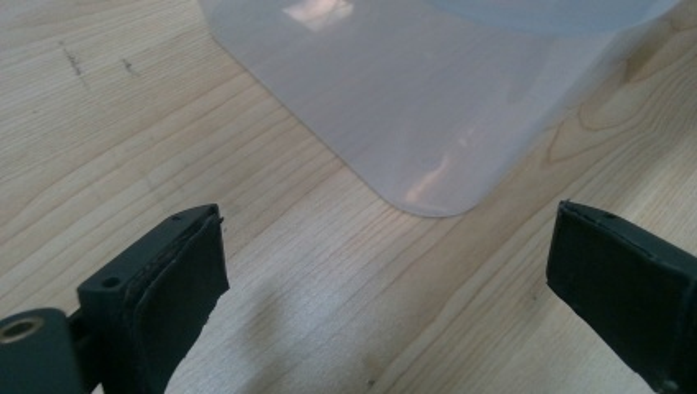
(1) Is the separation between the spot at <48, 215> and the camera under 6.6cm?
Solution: no
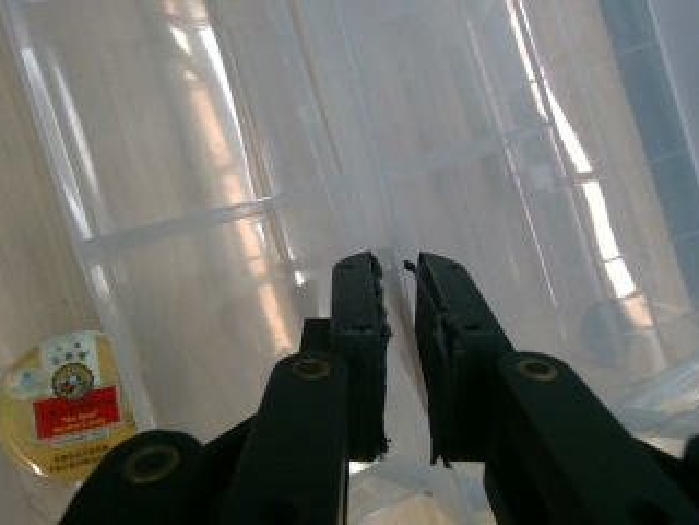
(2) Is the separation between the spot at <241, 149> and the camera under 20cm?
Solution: no
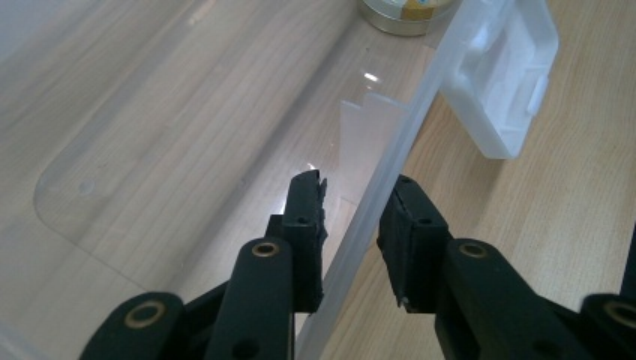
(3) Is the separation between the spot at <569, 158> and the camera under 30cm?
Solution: yes
